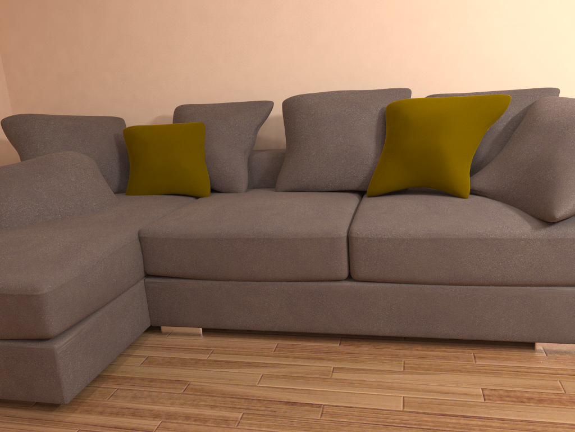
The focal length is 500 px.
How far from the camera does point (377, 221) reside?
217cm

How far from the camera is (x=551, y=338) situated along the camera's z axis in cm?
203

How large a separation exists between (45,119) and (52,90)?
2.98ft

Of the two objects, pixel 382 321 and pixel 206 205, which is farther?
pixel 206 205

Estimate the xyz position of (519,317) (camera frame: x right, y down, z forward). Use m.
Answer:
(0.95, 0.42, 2.04)

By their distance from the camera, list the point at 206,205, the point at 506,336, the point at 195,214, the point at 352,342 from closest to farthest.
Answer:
the point at 506,336 < the point at 352,342 < the point at 195,214 < the point at 206,205

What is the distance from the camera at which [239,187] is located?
3.02 meters

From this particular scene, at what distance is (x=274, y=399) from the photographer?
1.90 m

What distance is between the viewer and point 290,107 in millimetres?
2992

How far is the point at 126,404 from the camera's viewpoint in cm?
194

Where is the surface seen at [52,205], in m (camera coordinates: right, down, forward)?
(-1.19, -0.05, 2.53)

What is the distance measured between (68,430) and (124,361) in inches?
18.4

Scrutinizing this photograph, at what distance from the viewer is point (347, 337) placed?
2328mm

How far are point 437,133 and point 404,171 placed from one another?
25cm

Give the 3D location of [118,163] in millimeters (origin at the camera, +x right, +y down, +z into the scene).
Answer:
(-1102, -339, 3251)

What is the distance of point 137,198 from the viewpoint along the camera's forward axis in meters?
2.95

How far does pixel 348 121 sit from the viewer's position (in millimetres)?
2780

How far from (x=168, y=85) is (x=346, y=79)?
131 cm

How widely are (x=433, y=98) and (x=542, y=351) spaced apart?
4.38 ft

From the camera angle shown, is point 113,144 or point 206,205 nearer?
point 206,205

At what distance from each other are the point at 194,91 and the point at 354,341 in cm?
223

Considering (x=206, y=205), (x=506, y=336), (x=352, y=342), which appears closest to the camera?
(x=506, y=336)
